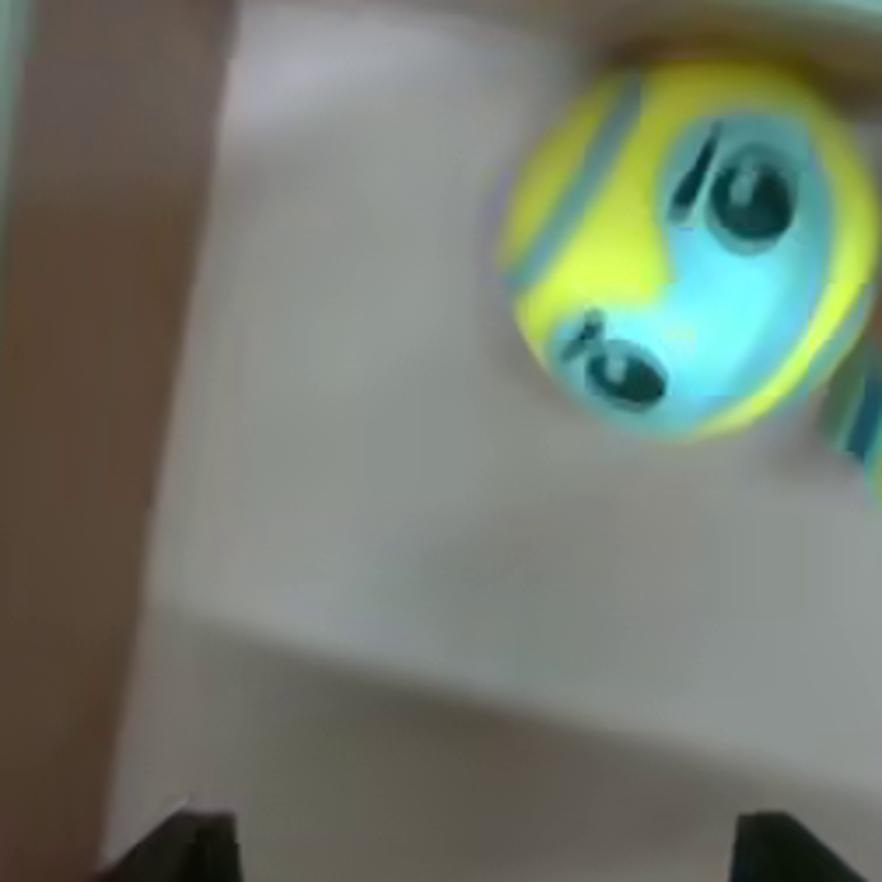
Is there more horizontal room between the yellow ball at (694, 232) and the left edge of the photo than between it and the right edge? yes
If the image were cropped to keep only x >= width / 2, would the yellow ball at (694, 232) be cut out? no
